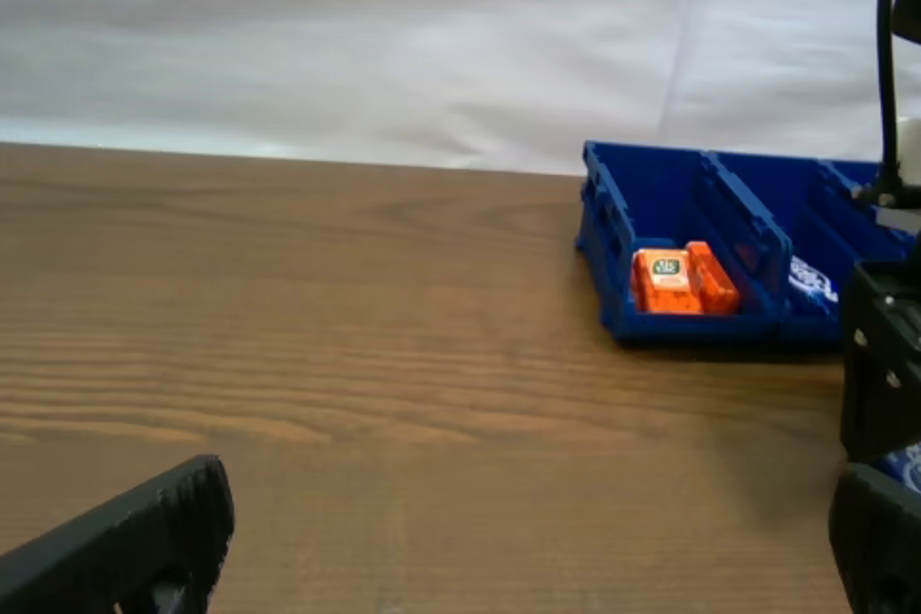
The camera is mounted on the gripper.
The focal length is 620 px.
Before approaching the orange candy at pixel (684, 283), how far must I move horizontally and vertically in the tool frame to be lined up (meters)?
0.090 m right, 0.118 m down
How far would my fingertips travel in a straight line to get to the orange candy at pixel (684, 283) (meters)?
0.335 m
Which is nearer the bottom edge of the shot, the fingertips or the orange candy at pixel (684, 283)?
the fingertips
